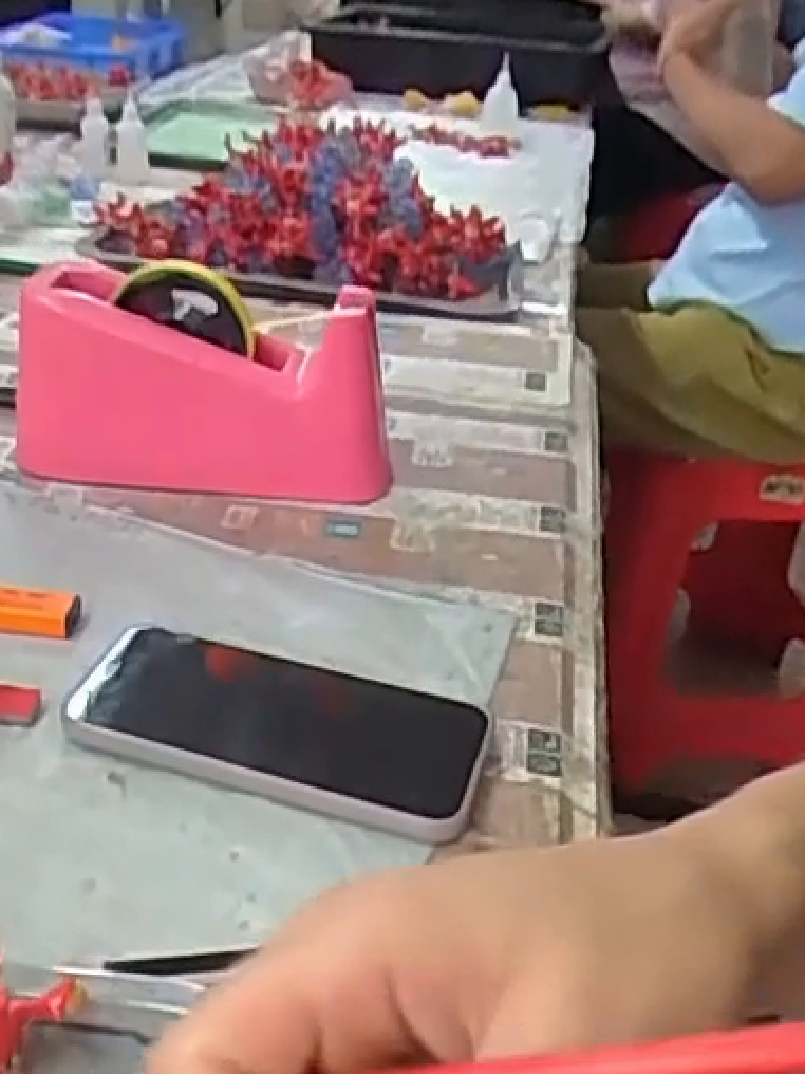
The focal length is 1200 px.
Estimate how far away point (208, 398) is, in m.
0.637
